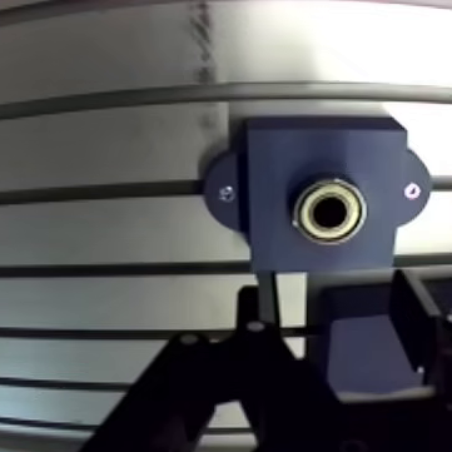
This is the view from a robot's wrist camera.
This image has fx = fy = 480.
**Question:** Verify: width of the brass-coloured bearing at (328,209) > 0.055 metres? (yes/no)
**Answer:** no

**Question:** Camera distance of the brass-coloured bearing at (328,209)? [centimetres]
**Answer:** It's roughly 22.4 centimetres from the lens.

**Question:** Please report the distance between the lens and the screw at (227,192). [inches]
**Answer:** Approximately 9.4 inches.

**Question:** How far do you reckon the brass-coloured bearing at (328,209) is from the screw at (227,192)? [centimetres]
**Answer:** It comes to 5.2 centimetres.

